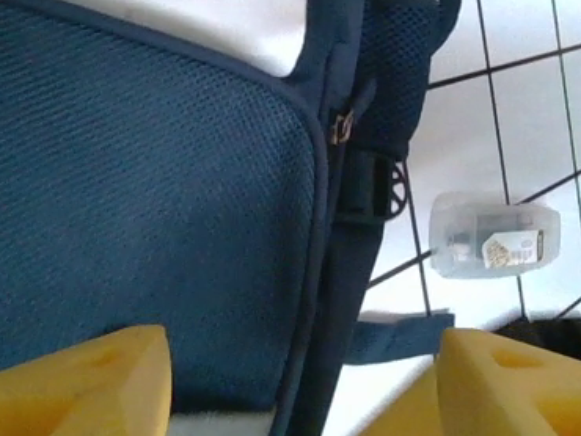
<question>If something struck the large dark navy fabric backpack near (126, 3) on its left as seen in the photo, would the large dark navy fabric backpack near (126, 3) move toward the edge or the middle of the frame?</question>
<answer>the middle</answer>
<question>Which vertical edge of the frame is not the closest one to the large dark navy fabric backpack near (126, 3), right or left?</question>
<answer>right</answer>
